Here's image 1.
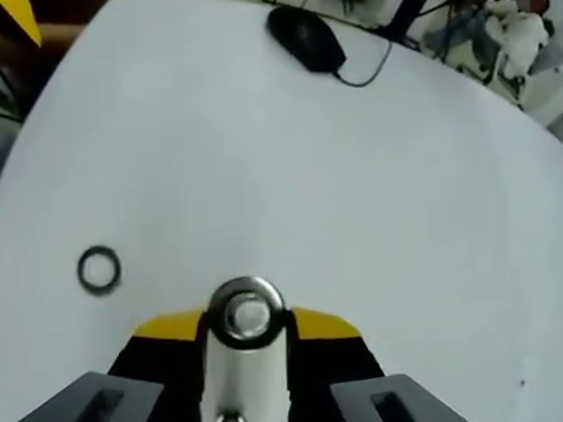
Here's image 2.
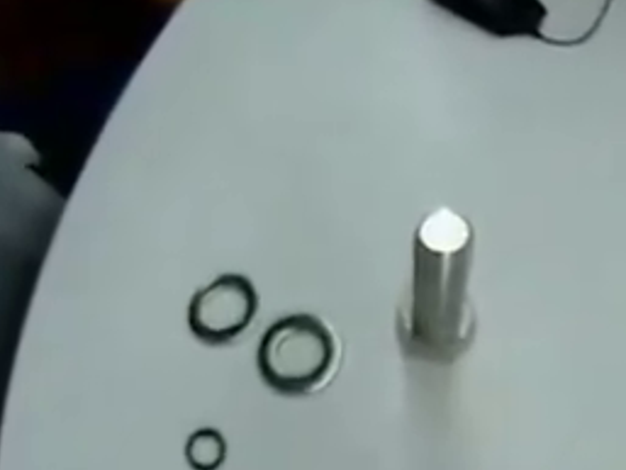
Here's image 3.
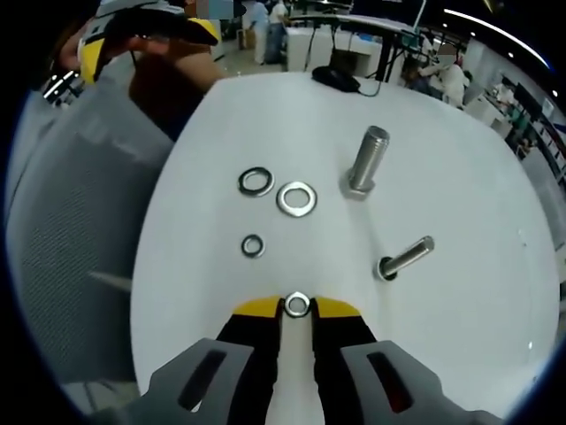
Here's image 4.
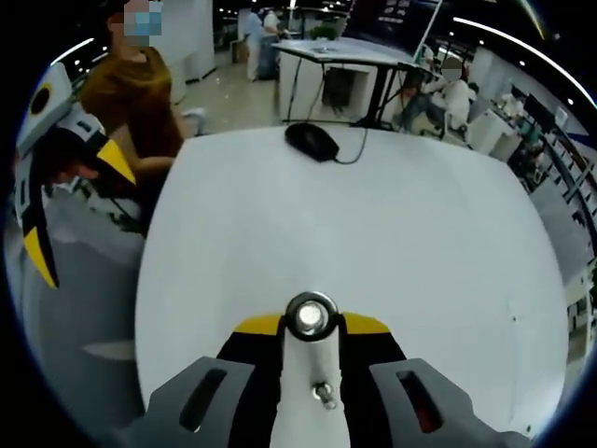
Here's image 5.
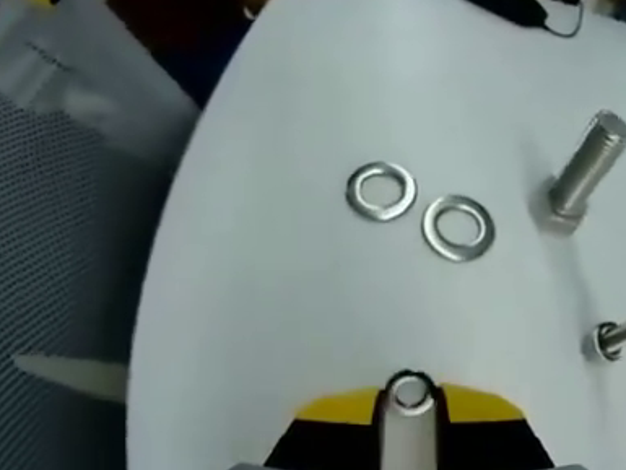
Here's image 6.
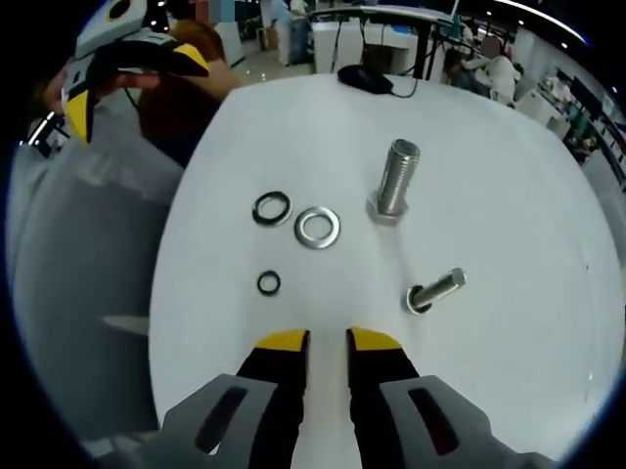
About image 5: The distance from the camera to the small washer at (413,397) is 12.1 centimetres.
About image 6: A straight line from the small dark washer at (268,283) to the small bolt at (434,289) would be 11.0 centimetres long.
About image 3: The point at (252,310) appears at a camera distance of 8.5 centimetres.
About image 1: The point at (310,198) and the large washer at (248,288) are 11.4 centimetres apart.
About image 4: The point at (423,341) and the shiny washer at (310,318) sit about 16.8 centimetres from each other.
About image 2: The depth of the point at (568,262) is 22.1 centimetres.
